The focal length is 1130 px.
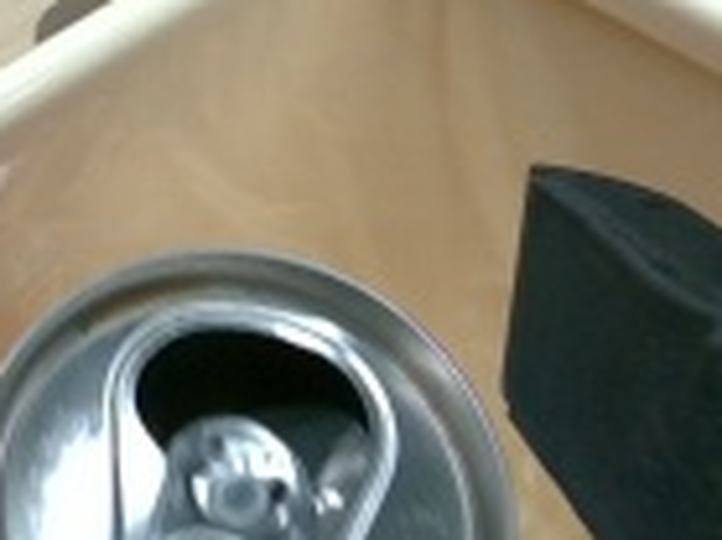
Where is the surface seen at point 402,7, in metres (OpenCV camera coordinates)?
(0.007, -0.047, 0.207)

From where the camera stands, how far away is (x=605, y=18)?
0.636 ft

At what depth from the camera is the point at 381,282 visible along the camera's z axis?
0.813 feet

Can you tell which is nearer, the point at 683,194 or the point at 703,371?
the point at 703,371

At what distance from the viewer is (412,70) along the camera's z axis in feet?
0.72

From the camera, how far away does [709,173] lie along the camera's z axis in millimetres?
202

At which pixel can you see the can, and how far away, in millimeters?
[241,521], 113 millimeters

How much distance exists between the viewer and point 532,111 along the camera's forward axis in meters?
0.21

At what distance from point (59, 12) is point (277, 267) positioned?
0.877 ft

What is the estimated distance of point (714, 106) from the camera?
19.3 centimetres

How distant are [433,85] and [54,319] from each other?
11.9 centimetres

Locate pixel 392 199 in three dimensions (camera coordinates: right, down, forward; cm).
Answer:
(0.5, -1.4, 23.8)

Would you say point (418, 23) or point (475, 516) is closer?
point (475, 516)

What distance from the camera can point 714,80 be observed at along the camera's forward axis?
19.0 cm

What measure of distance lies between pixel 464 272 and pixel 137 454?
14.2 centimetres

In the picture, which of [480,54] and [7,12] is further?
[7,12]

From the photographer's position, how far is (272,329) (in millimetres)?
123
